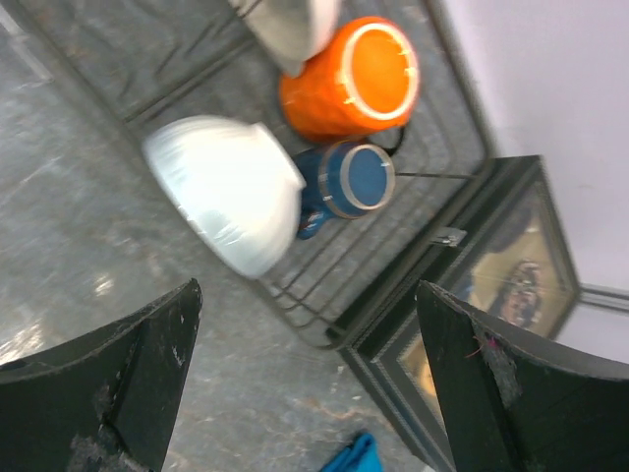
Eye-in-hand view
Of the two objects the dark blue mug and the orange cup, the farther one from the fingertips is the orange cup.
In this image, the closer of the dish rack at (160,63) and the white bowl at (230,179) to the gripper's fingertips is the white bowl.
